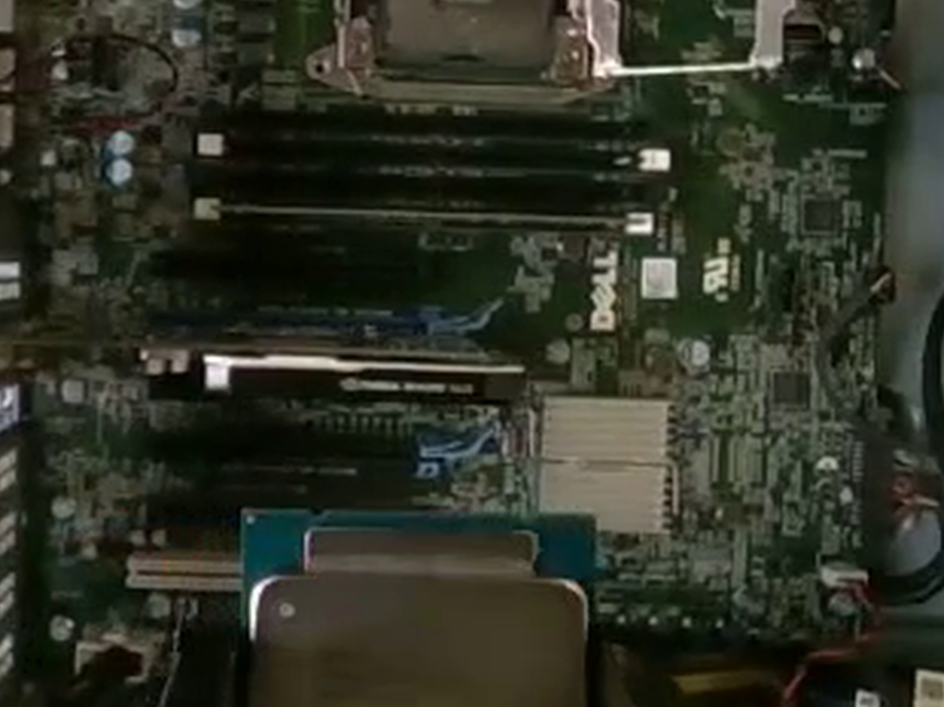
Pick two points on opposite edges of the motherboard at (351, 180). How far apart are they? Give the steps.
Actual size ≈ 29.2 cm
Endpoints: (8, 190), (879, 165)
Apparent size = √((879 - 8)² + (190 - 165)²) = 871 px
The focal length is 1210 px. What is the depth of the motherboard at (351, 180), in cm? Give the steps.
Distance from the camera = focal length × actual size / apparent size = 1210 × 29.2 / 871 = 40.6 cm
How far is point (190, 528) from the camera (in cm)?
40.5
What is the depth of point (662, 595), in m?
0.41
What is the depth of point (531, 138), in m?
0.40
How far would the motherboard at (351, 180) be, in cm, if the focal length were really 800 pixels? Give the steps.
Distance from the camera = focal length × actual size / apparent size = 800 × 29.2 / 871 = 26.8 cm
